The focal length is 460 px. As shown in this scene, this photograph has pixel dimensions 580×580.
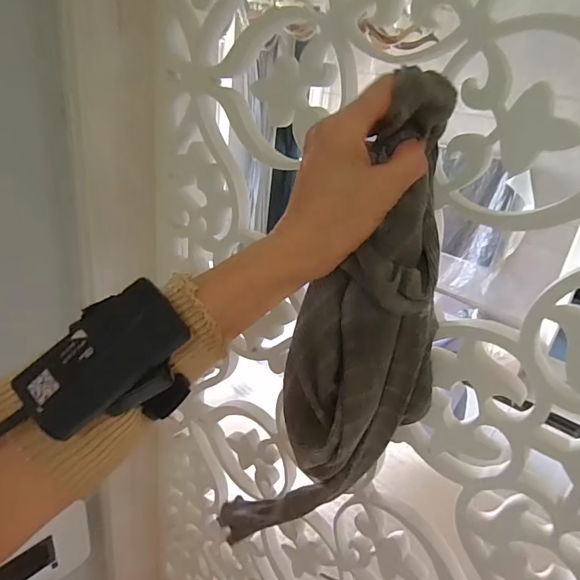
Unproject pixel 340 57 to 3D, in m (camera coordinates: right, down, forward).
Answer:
(0.038, -0.175, 0.349)

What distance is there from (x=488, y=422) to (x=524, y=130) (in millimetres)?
209

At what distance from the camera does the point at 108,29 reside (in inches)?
17.55

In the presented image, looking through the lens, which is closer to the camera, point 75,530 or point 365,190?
point 365,190

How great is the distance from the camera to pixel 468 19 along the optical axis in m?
0.290

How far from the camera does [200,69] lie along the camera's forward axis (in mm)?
446

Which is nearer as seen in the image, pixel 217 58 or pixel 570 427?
pixel 570 427

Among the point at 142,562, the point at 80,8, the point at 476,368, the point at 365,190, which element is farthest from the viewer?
the point at 142,562

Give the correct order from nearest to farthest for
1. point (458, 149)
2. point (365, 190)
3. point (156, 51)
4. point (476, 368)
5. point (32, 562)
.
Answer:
point (365, 190) → point (458, 149) → point (476, 368) → point (156, 51) → point (32, 562)

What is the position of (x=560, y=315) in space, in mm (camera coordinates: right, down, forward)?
(174, 16, 298)

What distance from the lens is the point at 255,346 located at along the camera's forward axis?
500 millimetres

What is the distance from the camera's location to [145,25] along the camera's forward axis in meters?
0.464

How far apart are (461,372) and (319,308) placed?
122 millimetres

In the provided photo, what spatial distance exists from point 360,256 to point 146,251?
333 millimetres

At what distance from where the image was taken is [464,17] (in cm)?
29.2

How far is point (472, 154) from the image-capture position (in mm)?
308

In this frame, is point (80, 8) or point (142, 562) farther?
point (142, 562)

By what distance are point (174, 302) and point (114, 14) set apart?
0.355 meters

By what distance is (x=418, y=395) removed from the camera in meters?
0.352

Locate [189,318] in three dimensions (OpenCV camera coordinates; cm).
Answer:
(-5.2, 1.5, 24.1)

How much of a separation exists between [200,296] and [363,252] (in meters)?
0.108

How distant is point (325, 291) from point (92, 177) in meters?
0.297

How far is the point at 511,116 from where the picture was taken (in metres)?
0.285
